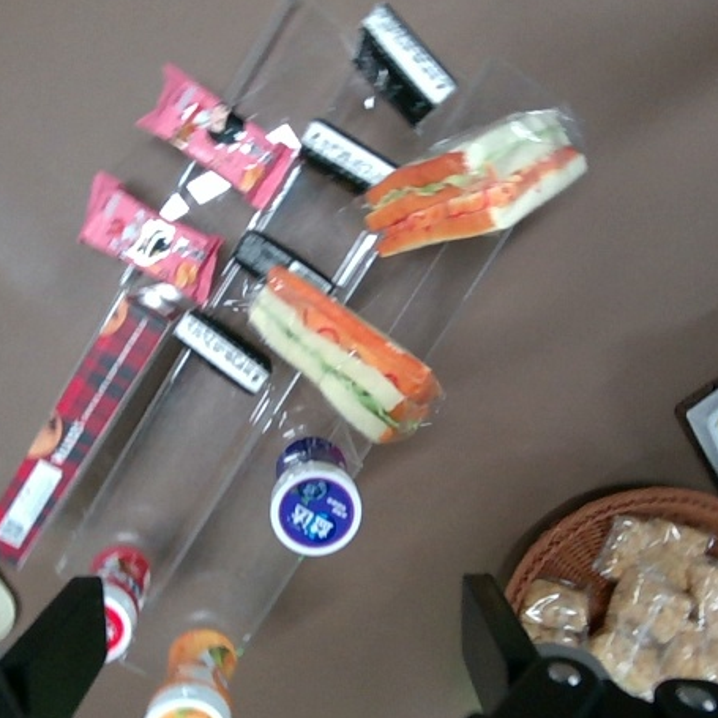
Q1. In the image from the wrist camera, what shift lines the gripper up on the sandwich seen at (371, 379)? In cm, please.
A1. Right 3.4 centimeters, up 2.4 centimeters

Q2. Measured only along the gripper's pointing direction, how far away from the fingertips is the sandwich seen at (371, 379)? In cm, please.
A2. Approximately 19.9 centimeters

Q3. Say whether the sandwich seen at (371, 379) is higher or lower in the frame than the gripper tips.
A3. Higher

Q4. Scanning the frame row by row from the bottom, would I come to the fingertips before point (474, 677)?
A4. No

